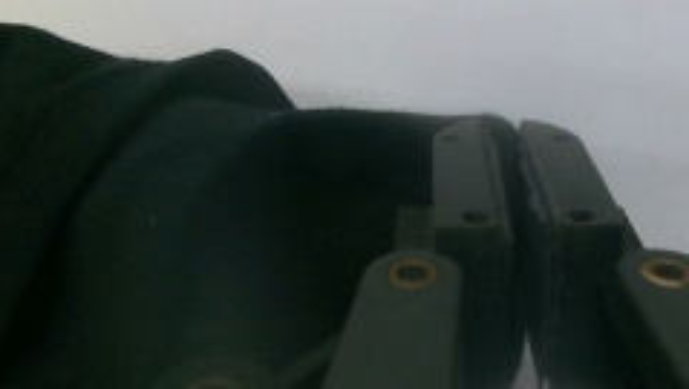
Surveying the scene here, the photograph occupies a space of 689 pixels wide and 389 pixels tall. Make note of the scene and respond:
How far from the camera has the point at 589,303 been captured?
0.076 metres

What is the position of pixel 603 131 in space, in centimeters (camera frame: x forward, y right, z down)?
(18.4, 8.0, -1.9)

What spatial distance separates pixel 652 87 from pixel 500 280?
14.3cm

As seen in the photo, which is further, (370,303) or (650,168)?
(650,168)

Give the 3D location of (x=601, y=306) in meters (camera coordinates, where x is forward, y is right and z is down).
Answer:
(0.075, 0.032, 0.014)

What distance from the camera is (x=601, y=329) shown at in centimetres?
7.7

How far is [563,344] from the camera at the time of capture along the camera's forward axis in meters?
0.079

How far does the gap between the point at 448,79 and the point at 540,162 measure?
12.6cm

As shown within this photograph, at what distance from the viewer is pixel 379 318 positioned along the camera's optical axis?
0.214 ft

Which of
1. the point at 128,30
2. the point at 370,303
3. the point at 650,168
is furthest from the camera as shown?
the point at 128,30

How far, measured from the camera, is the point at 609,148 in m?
0.180

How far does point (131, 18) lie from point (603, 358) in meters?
0.243

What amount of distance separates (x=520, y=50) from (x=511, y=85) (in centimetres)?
1.7

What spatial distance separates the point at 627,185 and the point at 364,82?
9.5cm

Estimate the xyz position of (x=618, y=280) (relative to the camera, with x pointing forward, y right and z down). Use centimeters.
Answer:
(6.9, 3.1, 1.0)

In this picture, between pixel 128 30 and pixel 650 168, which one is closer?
pixel 650 168

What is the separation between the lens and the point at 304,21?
0.243m

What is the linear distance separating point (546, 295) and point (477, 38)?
15.6 cm

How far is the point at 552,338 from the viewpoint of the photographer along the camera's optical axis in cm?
8.0

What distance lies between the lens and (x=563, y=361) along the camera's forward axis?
0.080 m

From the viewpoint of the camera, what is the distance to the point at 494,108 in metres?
0.199

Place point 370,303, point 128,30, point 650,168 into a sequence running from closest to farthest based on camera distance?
point 370,303, point 650,168, point 128,30

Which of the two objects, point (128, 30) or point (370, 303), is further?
point (128, 30)
